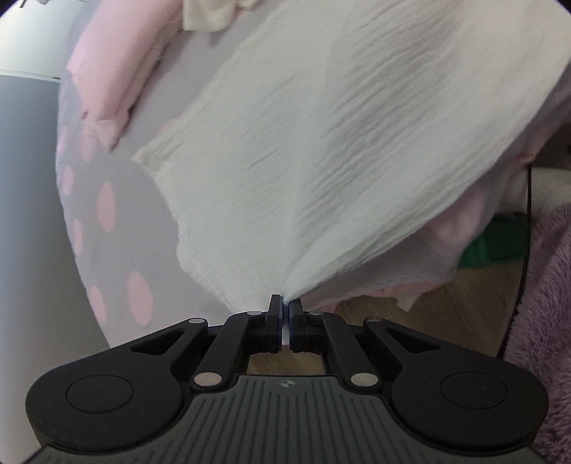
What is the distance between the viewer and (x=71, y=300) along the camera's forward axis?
0.88 m

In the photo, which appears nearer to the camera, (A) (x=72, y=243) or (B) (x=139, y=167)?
(B) (x=139, y=167)

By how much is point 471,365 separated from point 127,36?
1.217 ft

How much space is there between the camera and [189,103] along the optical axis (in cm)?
22.8

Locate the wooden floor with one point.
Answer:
(481,292)

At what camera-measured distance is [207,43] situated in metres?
0.21

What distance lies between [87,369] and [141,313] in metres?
0.28

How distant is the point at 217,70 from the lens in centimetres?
20.9

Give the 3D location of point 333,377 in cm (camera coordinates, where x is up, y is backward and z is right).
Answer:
(-3.5, -6.1, 1.2)

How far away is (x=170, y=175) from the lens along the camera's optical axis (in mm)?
245

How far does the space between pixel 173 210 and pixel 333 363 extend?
21.9 centimetres

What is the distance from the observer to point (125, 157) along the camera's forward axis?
0.29 meters

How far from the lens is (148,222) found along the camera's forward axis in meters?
0.27

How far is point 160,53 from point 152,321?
32.9 centimetres

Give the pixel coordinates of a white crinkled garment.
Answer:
(339, 142)

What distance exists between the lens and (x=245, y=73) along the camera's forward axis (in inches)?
7.69

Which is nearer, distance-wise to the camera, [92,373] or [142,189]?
[92,373]

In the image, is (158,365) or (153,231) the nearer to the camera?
(158,365)

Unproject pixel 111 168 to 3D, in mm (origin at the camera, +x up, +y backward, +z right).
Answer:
(98, -307, -245)
